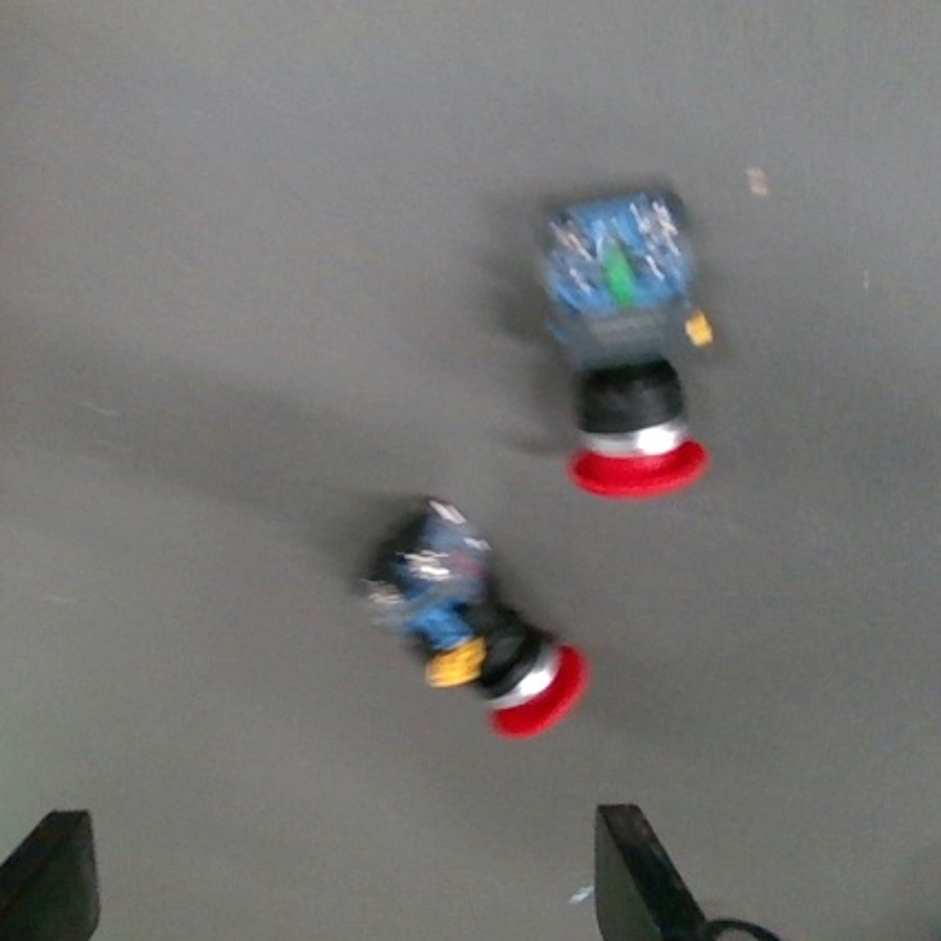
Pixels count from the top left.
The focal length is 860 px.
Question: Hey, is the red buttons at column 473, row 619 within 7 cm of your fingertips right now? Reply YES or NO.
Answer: NO

